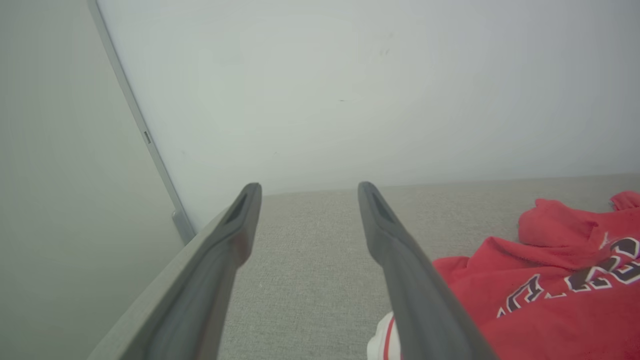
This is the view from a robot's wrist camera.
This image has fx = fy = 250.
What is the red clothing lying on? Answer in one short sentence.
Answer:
The red clothing is lying on a grey, fabric-like surface.
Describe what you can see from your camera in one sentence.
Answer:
My two grey gripper fingers reach over a grey textured surface with a red garment bearing dark, white-outlined lettering on the right, in front of a plain pale wall.
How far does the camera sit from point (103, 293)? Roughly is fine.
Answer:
60 cm
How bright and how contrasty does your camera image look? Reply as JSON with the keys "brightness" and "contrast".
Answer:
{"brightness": "moderately bright", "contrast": "low, slightly hazy"}
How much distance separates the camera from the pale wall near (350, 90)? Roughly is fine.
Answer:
59 cm
